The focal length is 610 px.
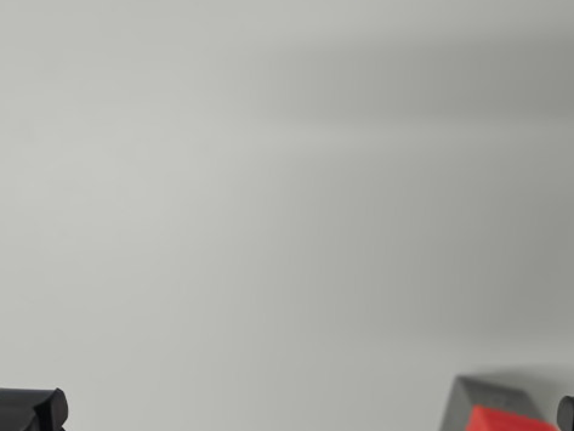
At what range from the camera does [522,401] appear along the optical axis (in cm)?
42.1

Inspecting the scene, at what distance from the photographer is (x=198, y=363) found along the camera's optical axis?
0.453 metres

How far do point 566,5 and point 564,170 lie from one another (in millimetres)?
105

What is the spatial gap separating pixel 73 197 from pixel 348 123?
0.196 meters

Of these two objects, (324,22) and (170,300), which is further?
(170,300)

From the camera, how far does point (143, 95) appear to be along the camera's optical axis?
0.420 m

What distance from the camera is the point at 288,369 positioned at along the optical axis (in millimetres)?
449

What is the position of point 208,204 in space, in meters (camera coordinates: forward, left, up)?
(0.430, 0.054, 0.007)

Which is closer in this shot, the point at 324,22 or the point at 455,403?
the point at 324,22

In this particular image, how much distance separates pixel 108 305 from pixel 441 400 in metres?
0.253

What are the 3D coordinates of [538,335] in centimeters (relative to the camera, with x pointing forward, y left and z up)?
(43.0, -18.1, -8.6)

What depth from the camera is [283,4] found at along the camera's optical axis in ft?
1.319

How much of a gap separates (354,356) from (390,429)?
6.5cm

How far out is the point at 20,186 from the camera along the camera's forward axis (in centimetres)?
43.7

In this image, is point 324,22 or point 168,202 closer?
point 324,22

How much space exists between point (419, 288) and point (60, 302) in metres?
0.257

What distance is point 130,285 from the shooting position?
1.461 ft

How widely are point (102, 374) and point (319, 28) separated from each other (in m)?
0.291

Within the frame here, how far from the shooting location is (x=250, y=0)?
15.87 inches

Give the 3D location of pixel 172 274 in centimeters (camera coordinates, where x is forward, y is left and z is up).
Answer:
(44.2, 8.1, -4.2)

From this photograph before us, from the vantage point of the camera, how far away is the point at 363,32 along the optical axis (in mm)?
401
